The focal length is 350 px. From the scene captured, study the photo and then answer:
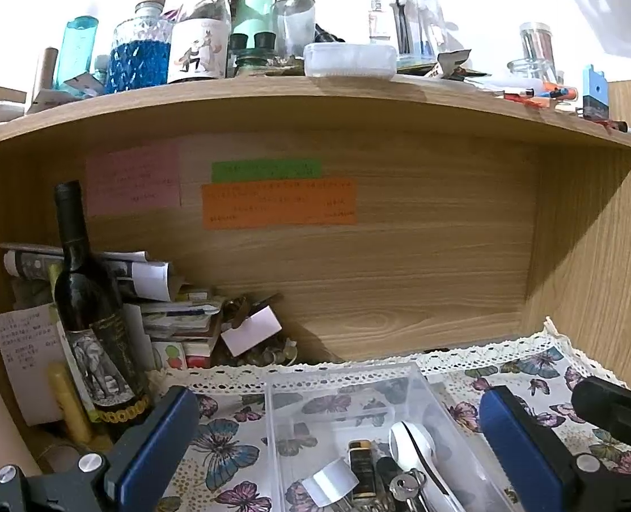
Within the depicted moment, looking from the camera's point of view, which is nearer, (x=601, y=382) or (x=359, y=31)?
(x=601, y=382)

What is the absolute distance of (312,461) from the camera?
1.003 feet

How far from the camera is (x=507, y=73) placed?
17.97 inches

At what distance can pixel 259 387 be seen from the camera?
393mm

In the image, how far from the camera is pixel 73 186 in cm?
26.5

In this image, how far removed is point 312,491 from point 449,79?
0.364 m

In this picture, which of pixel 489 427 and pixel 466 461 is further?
pixel 466 461

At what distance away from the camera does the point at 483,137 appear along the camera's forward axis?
0.452 meters

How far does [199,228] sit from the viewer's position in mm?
458

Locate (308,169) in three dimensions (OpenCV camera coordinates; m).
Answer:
(-0.011, -0.117, 0.459)

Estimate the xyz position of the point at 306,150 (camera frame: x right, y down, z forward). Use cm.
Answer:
(-1.3, -14.1, 45.3)

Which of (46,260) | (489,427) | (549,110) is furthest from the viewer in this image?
(46,260)

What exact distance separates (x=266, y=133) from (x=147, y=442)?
42.2 cm

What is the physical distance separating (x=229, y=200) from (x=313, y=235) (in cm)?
12.6

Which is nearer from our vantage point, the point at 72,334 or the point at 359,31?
the point at 72,334

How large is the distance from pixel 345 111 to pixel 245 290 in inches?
11.36

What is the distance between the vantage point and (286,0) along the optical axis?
0.300 metres

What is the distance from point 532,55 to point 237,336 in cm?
58.8

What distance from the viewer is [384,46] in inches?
8.21

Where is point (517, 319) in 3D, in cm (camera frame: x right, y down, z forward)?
(37.2, 11.1, 55.8)

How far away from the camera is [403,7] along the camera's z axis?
0.369 metres

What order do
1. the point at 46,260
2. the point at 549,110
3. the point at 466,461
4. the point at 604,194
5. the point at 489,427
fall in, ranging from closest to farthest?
the point at 489,427
the point at 466,461
the point at 549,110
the point at 46,260
the point at 604,194

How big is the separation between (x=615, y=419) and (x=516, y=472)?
0.170 feet
